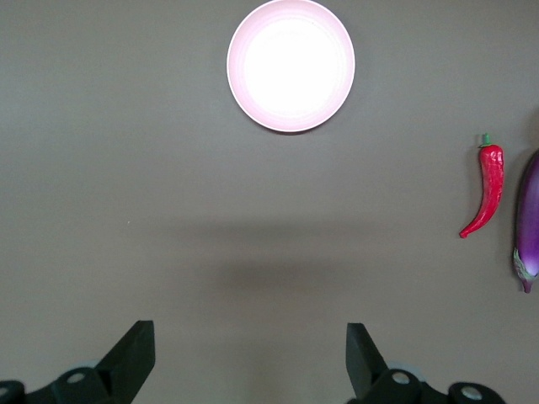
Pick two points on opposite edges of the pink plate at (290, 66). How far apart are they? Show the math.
Actual size ~ 19.9 cm
Opposite edges: (226, 66), (354, 66)
Apparent size = 354 - 226 = 128 px
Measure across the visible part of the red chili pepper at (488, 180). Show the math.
Actual size ~ 14.2 cm
Opposite edges: (477, 230), (496, 145)
Apparent size = sqrt((496 - 477)**2 + (230 - 145)**2) = 87 px
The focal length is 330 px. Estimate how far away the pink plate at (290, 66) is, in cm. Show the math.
Distance = focal length * actual size / apparent size = 330 * 19.9 / 128 = 51.3 cm
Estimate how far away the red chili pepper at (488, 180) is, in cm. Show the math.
Distance = focal length * actual size / apparent size = 330 * 14.2 / 87 = 53.9 cm
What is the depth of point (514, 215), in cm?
55.3
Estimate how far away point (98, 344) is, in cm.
61.0
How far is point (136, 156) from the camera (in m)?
0.55
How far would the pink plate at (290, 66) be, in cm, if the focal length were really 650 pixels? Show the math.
Distance = focal length * actual size / apparent size = 650 * 19.9 / 128 = 101.1 cm
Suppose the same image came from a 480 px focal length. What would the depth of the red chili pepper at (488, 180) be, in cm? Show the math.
Distance = focal length * actual size / apparent size = 480 * 14.2 / 87 = 78.3 cm
